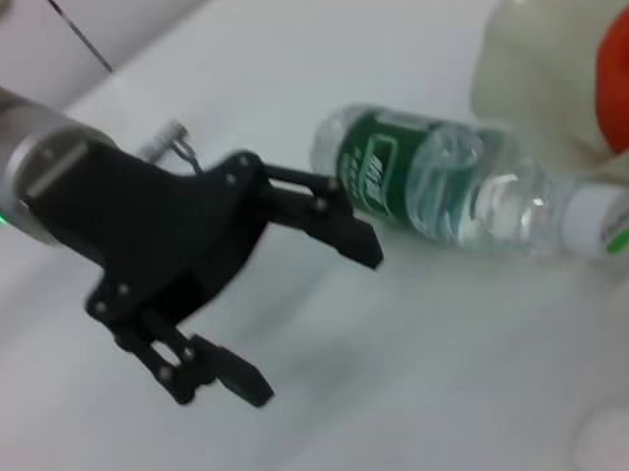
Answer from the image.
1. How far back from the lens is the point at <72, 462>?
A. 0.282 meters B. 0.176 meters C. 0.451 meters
C
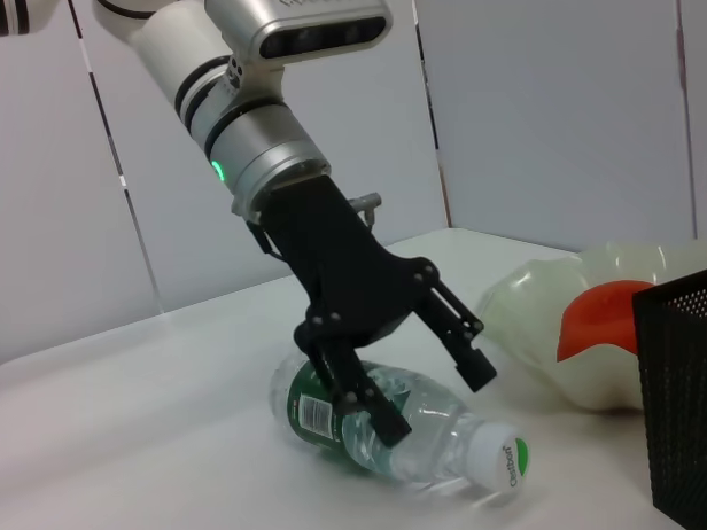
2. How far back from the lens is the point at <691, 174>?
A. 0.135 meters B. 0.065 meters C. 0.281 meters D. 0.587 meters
D
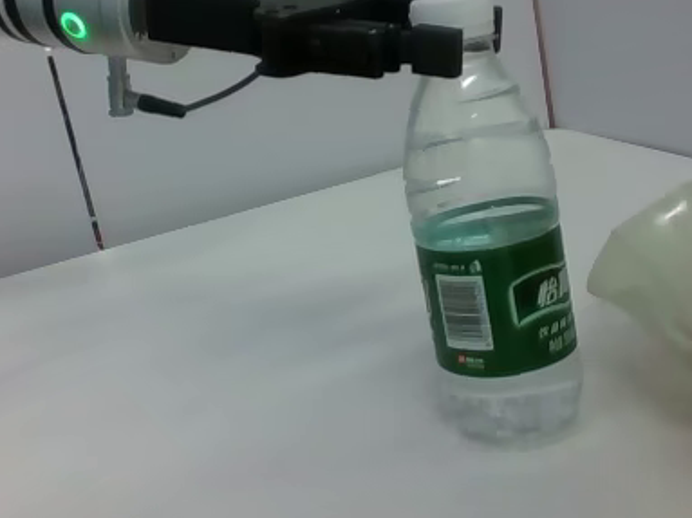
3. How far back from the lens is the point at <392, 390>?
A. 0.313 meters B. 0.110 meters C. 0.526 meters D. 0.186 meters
C
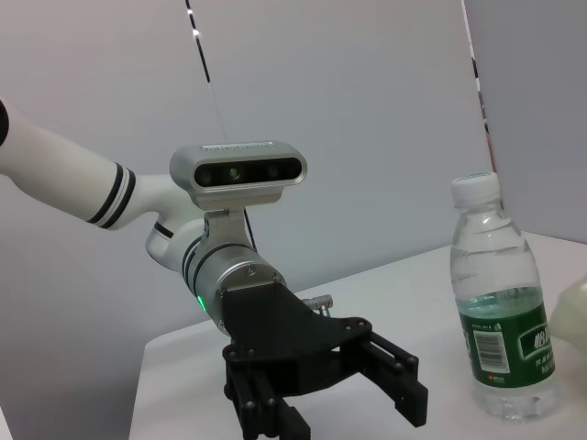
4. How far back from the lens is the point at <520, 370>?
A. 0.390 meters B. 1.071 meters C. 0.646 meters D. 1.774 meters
A
